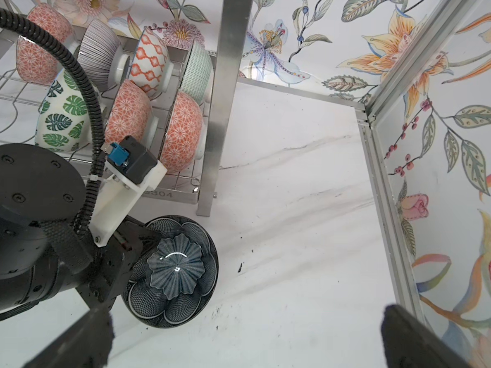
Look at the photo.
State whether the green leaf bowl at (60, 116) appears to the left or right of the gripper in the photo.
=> Left
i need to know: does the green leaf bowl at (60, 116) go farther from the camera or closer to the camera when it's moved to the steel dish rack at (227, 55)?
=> Closer
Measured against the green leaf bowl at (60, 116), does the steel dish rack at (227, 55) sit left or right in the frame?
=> Right
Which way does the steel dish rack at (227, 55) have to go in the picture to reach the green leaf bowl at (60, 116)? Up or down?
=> Down
